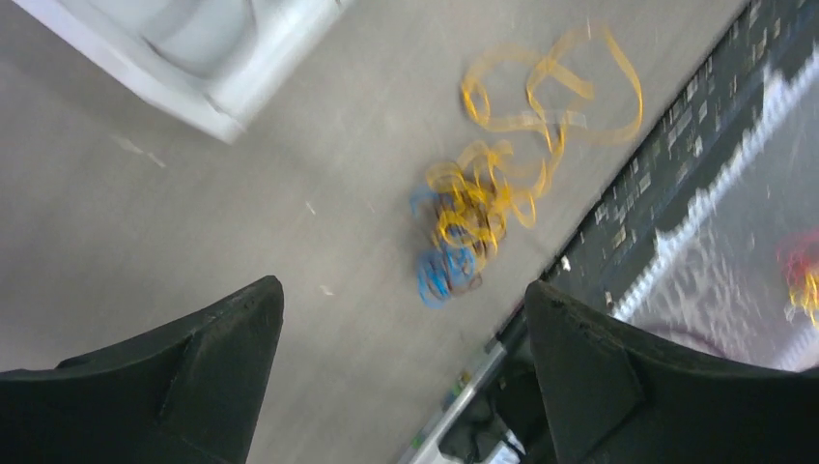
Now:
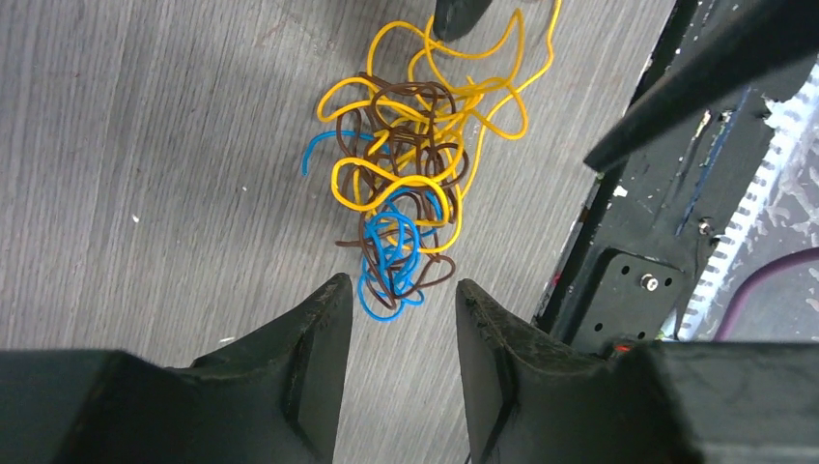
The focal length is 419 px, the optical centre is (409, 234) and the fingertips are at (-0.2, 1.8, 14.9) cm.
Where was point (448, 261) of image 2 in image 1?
[480, 280]
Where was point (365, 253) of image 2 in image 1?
[433, 263]
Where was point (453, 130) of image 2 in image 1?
[498, 212]
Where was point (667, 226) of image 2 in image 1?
[588, 293]
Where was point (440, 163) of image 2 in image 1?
[486, 228]
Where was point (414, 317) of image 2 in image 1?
[443, 311]
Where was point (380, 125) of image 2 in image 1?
[462, 200]
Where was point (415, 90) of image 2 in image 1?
[482, 186]
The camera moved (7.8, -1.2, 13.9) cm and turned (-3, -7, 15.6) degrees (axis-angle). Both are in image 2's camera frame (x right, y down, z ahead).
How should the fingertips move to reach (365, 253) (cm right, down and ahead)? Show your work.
In image 1: (433, 263)
Lens distortion: small
Without the rotation = (433, 263) rotated by (3, 7, -15.6) degrees = (488, 227)
Parallax in x = 488 - 365 = 123 px
Pixels from centre = 488 - 409 = 79 px
Depth = (focal length · move right - pixels from centre · move ahead) / parallax = (419 · 7.8 - 79 · 13.9) / 123 = (3268.2 - 1098.1) / 123 = 2170.1 / 123 = 17.6 cm
Right of the camera = (x - centre x) · depth / focal length = (365 - 409) · 17.6 / 419 = -1.8 cm
Down from the camera = (y - centre y) · depth / focal length = (253 - 234) · 17.6 / 419 = 0.8 cm
From the fingertips = (right, down, depth) - fingertips = (-1.8, 0.8, 17.6) - (-0.2, 1.8, 14.9) = (-1.6, -1.0, 2.7) cm
Would the fingertips close on that exact spot? no
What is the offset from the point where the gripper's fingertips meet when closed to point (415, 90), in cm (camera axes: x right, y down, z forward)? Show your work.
In image 1: (482, 186)
Lens distortion: small
Without the rotation = (482, 186) rotated by (3, 7, -15.6) degrees = (517, 137)
Parallax in x = 517 - 415 = 102 px
Pixels from centre = 517 - 409 = 108 px
Depth = (focal length · move right - pixels from centre · move ahead) / parallax = (419 · 7.8 - 108 · 13.9) / 102 = (3268.2 - 1501.2) / 102 = 1767 / 102 = 17.3 cm
Right of the camera = (x - centre x) · depth / focal length = (415 - 409) · 17.3 / 419 = 0.2 cm
Down from the camera = (y - centre y) · depth / focal length = (90 - 234) · 17.3 / 419 = -5.9 cm
From the fingertips = (right, down, depth) - fingertips = (0.2, -5.9, 17.3) - (-0.2, 1.8, 14.9) = (0.4, -7.7, 2.4) cm
Would the fingertips close on that exact spot? no
